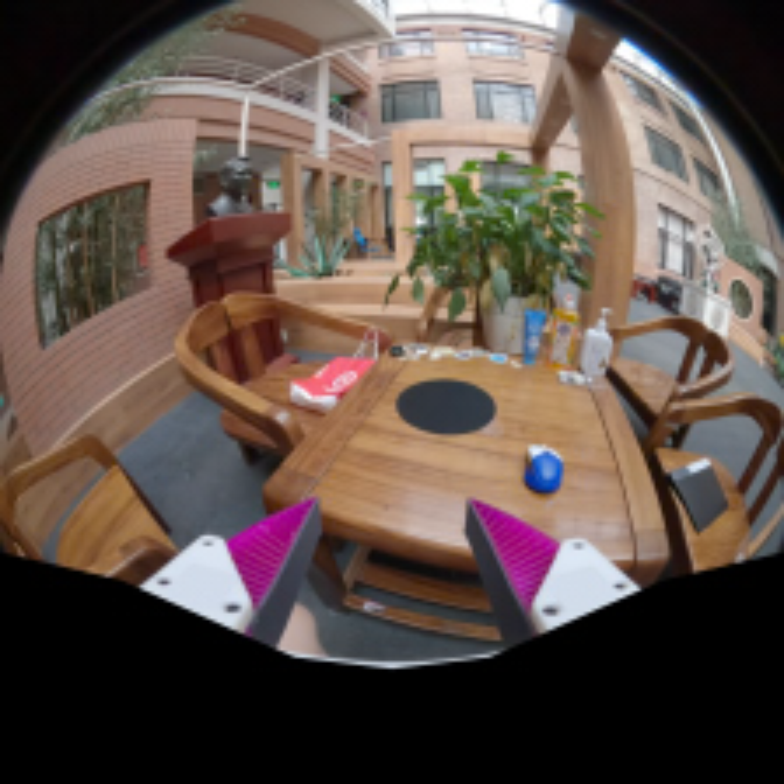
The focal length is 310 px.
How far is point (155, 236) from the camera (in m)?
1.278
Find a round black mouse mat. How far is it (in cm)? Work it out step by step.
Location: (446, 407)
Edges: (397, 406), (495, 406)
Apparent span = 495 - 397 = 98 px
True span ≈ 21.6 cm
Distance = focal length · true span / apparent span = 310 · 21.6 / 98 = 68.3 cm
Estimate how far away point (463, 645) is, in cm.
60.4
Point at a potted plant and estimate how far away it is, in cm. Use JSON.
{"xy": [495, 246], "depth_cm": 106.6}
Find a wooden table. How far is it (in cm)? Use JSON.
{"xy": [421, 484], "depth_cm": 46.3}
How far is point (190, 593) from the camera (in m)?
0.061
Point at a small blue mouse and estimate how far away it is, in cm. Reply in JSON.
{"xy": [544, 467], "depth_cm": 42.6}
